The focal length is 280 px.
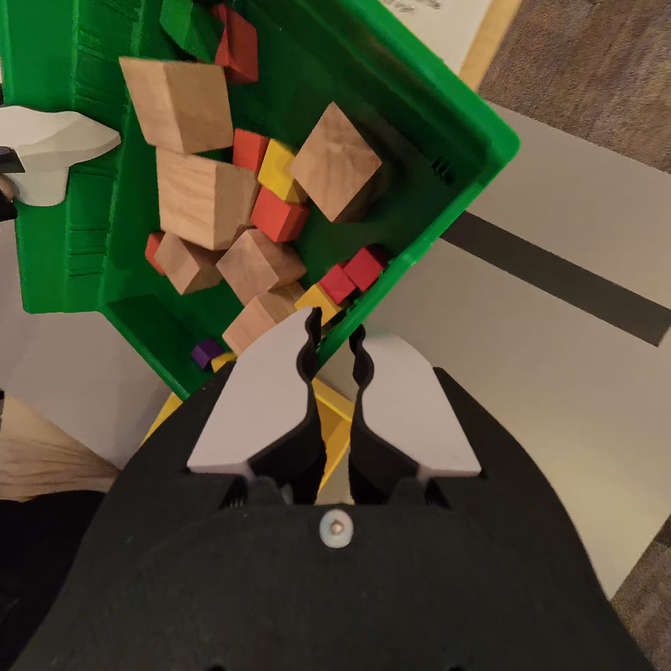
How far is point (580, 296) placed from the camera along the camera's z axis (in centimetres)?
37.1

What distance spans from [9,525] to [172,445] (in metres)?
0.670

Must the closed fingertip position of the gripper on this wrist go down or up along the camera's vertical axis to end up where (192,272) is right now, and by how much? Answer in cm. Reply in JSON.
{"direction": "up", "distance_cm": 3.7}

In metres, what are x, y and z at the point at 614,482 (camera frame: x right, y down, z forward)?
(0.365, 0.193, 0.368)

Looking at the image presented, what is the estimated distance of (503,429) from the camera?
0.072 metres

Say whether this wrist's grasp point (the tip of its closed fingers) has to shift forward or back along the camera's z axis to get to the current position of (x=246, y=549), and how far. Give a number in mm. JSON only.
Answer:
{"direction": "back", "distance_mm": 97}

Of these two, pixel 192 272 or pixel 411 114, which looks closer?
pixel 411 114

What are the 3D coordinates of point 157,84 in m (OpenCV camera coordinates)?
(-0.092, -0.129, 0.145)

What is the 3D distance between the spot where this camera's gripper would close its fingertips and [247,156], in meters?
0.120

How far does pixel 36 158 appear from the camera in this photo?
0.486ft

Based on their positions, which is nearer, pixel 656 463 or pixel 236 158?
pixel 236 158

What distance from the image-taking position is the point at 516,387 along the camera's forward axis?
1.263 feet

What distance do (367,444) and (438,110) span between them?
0.359 feet

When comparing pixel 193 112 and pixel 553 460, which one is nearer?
pixel 193 112

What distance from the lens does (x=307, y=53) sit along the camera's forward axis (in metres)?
0.150

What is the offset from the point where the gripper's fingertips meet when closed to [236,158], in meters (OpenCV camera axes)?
(-0.064, -0.103, 0.036)

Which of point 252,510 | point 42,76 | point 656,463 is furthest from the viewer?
point 656,463

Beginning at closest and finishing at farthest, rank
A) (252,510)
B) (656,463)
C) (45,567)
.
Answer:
1. (252,510)
2. (656,463)
3. (45,567)

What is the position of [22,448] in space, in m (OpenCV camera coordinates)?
(-0.583, 0.210, 0.524)

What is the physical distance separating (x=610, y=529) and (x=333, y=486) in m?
0.368

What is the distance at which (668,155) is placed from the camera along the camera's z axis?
3.061ft

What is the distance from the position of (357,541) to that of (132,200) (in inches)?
10.45

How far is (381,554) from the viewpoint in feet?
0.152

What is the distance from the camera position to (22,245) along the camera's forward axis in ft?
0.613

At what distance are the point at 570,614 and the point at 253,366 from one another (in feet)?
0.277

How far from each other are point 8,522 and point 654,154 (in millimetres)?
1892

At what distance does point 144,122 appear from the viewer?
162 millimetres
